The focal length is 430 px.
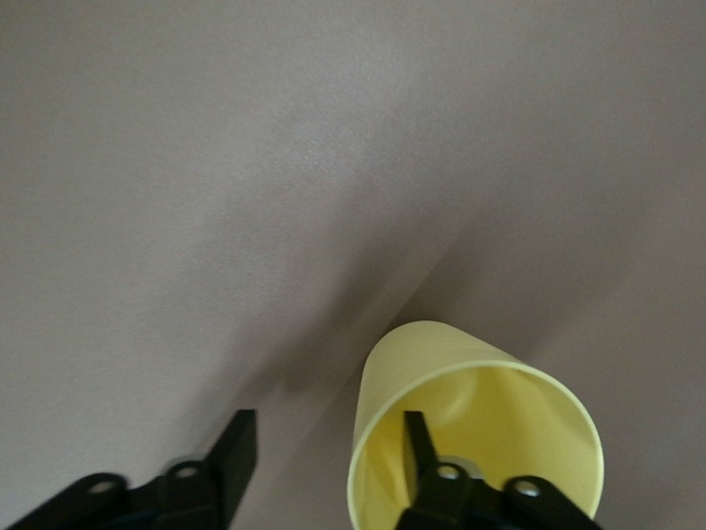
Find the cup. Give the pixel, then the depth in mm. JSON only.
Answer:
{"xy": [484, 387], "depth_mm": 202}

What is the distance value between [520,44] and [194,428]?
237 mm

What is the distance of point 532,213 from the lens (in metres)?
0.203

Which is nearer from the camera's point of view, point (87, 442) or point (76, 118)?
point (76, 118)

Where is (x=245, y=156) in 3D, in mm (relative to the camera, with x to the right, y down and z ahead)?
(-50, -51, 192)

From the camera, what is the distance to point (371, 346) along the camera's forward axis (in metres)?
0.208

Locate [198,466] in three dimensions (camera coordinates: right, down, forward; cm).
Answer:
(-4.4, 5.4, 11.7)

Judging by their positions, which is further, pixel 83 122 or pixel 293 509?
pixel 293 509

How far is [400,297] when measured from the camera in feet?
0.675

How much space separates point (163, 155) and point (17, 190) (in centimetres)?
6.7

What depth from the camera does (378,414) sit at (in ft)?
0.405

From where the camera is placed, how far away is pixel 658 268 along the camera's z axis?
0.210 m

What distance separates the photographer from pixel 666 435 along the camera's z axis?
0.224 metres

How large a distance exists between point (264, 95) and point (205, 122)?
0.029m

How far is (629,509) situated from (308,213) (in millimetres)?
232

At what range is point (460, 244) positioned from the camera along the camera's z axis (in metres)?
0.204

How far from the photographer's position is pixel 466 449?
19.4 cm
